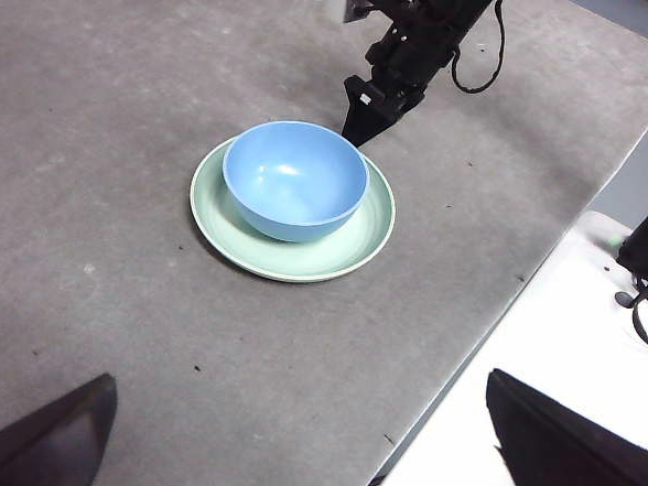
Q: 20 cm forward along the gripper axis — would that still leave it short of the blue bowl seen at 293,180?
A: yes
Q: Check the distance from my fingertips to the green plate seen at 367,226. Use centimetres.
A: 38.8 cm.
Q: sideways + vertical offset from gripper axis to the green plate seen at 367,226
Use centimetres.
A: 6.3 cm right, 6.8 cm down.
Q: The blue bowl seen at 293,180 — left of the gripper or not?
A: yes
